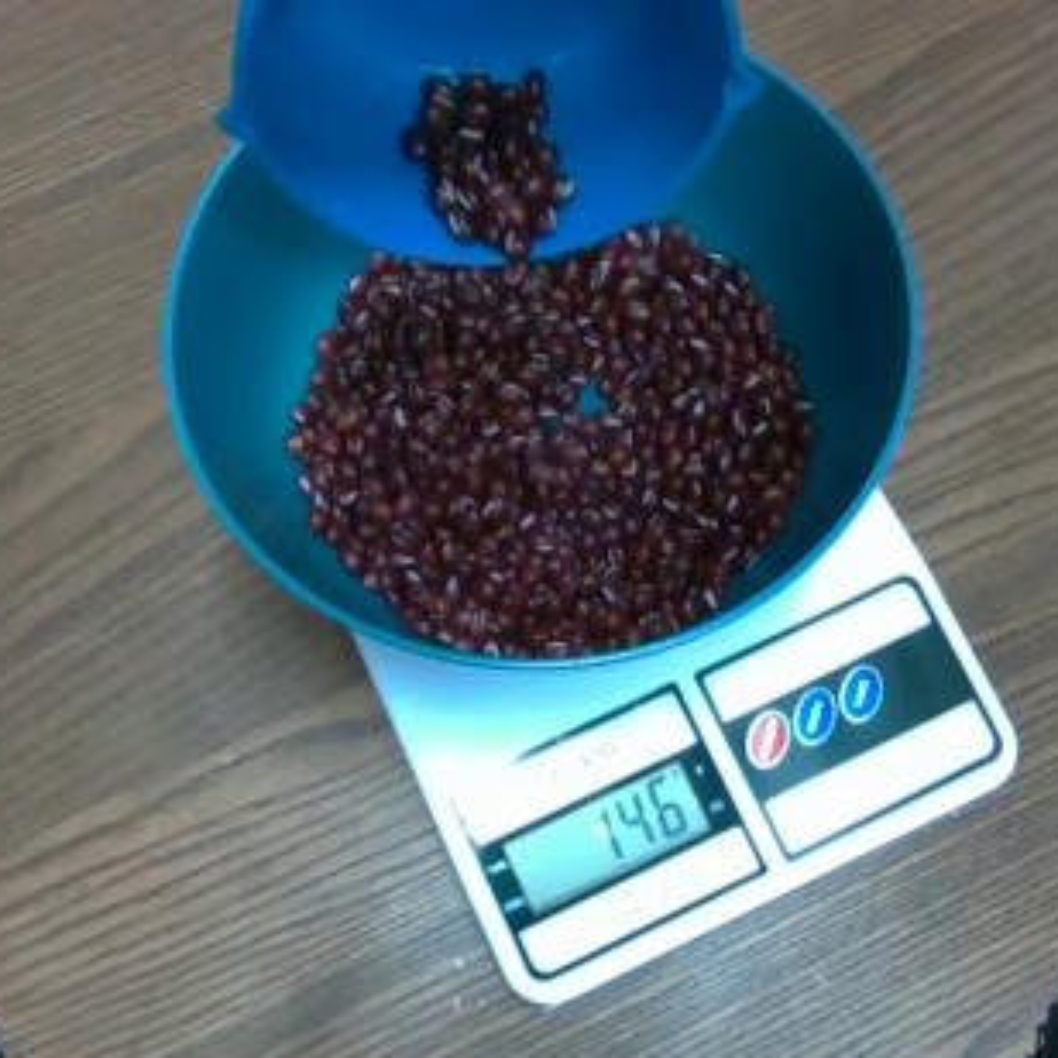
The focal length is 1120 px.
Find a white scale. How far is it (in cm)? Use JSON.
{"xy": [654, 788], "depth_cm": 29.9}
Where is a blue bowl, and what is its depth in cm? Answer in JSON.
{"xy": [784, 204], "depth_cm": 28.1}
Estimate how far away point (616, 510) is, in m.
0.287
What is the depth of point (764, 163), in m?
0.279
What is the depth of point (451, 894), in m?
0.309
